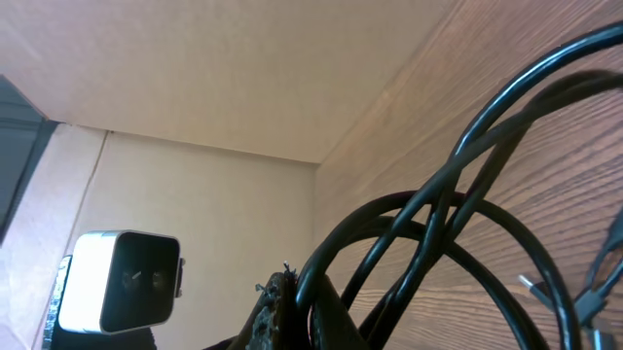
Depth reading at the spot at pixel (400, 171) (inches)? Tell me briefly.
About 21.1 inches from the camera.
Depth reading at the spot at pixel (240, 181) (inches)? Tell me briefly.
About 39.9 inches from the camera.
Depth reading at the spot at pixel (514, 289) (inches)? Tell me briefly.
About 12.0 inches from the camera.
Depth reading at the spot at pixel (125, 162) (inches)? Tell me briefly.
About 37.2 inches from the camera.
Depth reading at the spot at pixel (333, 71) (inches)? Tell me briefly.
About 23.3 inches from the camera.
Depth reading at the spot at pixel (341, 303) (inches)? Tell me briefly.
About 2.8 inches from the camera.
Where along the depth axis is the spot at pixel (353, 69), counting from the camera (inches)? Tell me briefly.
It's roughly 23.0 inches from the lens.
